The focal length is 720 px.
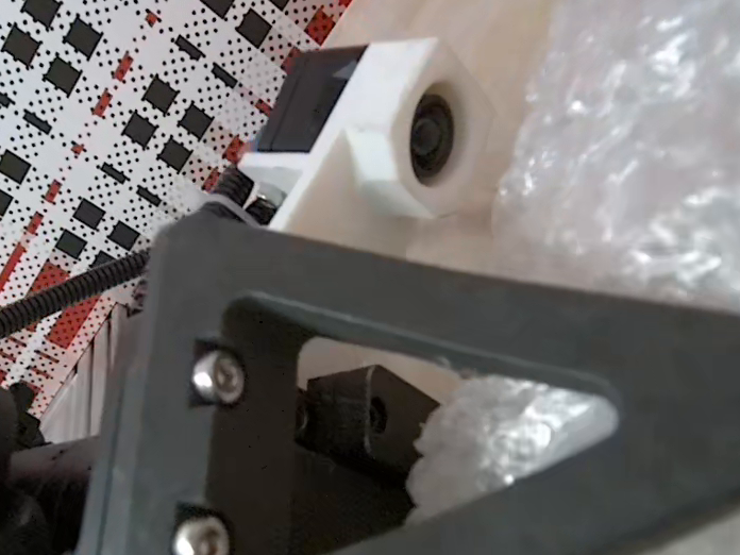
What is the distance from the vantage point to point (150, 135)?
57.2 cm

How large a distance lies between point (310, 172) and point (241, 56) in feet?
1.432

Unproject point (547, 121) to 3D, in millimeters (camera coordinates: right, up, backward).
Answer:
(24, 20, -113)

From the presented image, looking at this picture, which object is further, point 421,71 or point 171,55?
point 171,55

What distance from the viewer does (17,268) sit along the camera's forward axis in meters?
0.574

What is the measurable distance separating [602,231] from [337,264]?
0.111 feet

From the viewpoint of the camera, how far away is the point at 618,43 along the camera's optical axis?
106mm

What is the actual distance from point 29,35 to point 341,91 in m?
0.431

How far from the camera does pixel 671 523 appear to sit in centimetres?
7.7

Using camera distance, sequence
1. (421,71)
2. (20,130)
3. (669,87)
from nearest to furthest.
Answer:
(669,87), (421,71), (20,130)

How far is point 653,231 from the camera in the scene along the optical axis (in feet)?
0.311

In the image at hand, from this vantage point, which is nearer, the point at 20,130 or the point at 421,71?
the point at 421,71

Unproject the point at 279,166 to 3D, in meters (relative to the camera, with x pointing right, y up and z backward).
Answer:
(-0.023, 0.025, -0.177)

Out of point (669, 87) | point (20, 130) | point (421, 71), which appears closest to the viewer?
point (669, 87)

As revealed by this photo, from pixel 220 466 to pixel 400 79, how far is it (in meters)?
0.110

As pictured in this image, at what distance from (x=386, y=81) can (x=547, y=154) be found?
7.3cm

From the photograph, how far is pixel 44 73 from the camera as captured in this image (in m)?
0.525

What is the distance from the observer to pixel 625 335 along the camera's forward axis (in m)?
0.085

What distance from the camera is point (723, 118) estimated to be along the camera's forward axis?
93mm

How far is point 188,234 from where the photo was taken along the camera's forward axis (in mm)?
104

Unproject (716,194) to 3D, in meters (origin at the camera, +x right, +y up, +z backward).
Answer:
(0.038, 0.008, -0.091)
